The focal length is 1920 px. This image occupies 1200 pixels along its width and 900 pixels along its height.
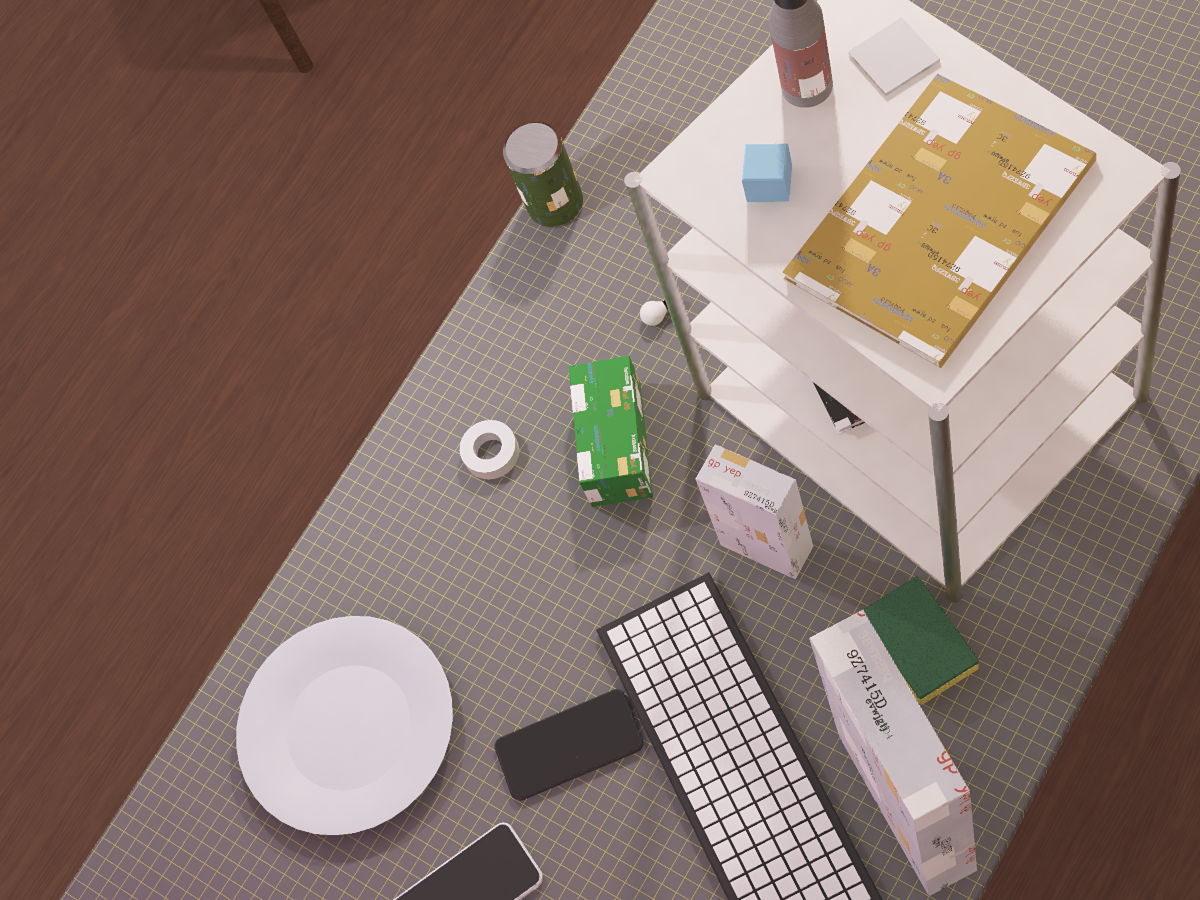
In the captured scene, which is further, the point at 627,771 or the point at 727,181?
the point at 627,771

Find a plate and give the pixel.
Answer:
[344,725]

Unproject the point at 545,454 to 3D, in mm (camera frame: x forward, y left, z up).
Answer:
(2066, 59, -5)

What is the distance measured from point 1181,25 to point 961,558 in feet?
2.226

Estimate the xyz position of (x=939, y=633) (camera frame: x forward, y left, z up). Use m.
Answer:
(1.873, -0.331, -0.179)

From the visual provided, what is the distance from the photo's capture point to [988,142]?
160.6 cm

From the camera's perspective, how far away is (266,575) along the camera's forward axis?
9.931 ft

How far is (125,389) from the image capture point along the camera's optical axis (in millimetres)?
3222

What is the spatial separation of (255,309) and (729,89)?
1695mm

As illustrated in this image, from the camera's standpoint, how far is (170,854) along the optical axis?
1963 mm

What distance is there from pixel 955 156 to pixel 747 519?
1.405ft

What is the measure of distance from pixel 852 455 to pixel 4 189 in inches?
83.97

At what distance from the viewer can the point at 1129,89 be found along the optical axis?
210.9cm

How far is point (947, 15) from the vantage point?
7.202ft

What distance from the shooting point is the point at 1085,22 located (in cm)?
215.5

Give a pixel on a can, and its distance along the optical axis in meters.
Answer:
(543, 174), 2.081 meters

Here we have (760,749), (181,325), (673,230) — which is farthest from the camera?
(181,325)

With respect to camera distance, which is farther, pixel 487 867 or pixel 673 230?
pixel 673 230

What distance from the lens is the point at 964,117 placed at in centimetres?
162.1
